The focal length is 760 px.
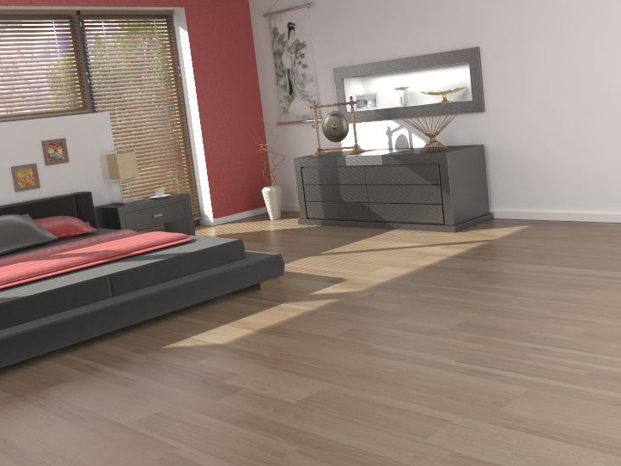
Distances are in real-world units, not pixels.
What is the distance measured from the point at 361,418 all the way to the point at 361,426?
0.20 ft

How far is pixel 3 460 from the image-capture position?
270 centimetres

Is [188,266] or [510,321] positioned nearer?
[510,321]

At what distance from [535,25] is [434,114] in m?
1.15

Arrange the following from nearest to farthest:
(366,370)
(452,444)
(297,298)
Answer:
(452,444)
(366,370)
(297,298)

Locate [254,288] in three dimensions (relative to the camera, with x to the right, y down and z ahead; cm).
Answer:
(-34, 34, 472)

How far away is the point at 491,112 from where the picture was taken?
234 inches

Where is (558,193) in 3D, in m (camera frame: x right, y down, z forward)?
(1.87, -0.30, 5.66)

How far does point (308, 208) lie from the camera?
685 centimetres

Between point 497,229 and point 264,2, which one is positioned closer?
point 497,229

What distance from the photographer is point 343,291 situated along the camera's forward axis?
14.4 ft

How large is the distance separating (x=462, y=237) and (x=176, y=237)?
6.75 feet

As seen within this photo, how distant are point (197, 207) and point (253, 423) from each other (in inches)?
199

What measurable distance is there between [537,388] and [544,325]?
71 cm

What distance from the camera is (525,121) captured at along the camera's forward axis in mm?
5736

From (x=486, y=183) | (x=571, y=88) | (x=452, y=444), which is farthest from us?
(x=486, y=183)

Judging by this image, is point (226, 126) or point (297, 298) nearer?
point (297, 298)

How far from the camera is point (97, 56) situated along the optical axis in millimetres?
6854

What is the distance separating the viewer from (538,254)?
4.70 m

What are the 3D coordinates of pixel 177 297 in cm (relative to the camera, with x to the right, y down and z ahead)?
(-73, 35, 423)

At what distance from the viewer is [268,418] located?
109 inches

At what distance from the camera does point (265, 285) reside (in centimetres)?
470

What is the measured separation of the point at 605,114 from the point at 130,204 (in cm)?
378
